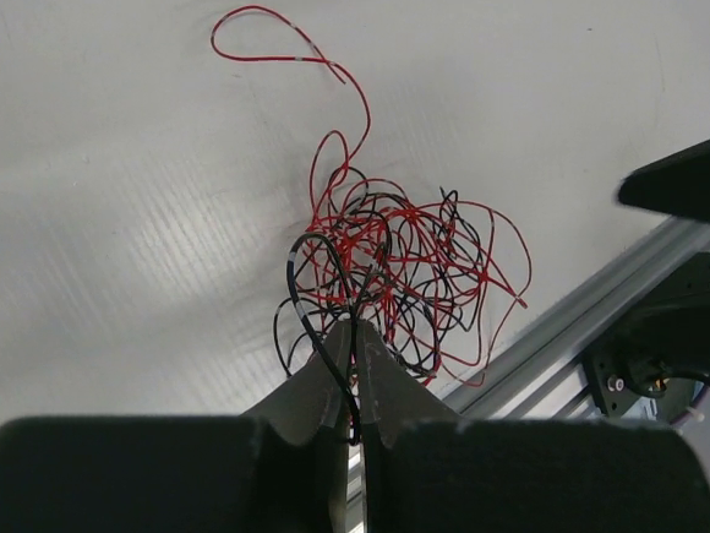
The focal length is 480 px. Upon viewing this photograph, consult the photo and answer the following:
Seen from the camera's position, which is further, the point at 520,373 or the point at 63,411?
the point at 520,373

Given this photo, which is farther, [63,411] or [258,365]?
[258,365]

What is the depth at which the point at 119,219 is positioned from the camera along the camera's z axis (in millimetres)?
227

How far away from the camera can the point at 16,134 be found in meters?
0.208

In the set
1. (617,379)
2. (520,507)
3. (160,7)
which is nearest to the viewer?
(520,507)

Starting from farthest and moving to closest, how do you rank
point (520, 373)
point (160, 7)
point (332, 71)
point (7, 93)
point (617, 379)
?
point (617, 379) → point (520, 373) → point (332, 71) → point (160, 7) → point (7, 93)

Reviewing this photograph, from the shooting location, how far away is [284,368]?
0.873 ft

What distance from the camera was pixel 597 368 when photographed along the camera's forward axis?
1.252 ft

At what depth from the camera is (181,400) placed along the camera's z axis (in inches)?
9.52

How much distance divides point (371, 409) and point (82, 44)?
226 millimetres

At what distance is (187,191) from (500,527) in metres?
0.238

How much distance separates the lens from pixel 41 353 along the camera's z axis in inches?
8.38

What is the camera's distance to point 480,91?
1.083 feet

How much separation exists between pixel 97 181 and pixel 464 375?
0.817ft

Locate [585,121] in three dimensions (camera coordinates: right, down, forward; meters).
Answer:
(0.181, -0.114, 0.384)

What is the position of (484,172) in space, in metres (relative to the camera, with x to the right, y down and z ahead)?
(0.086, -0.064, 0.332)

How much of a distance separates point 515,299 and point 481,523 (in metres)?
0.337

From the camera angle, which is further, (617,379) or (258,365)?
(617,379)

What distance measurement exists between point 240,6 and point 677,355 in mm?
417

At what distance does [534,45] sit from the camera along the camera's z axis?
35.5 cm

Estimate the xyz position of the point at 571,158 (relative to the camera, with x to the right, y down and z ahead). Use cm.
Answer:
(16.5, -8.3, 37.7)

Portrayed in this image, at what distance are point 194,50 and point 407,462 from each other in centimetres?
25.3

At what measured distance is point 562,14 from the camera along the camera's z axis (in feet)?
1.215
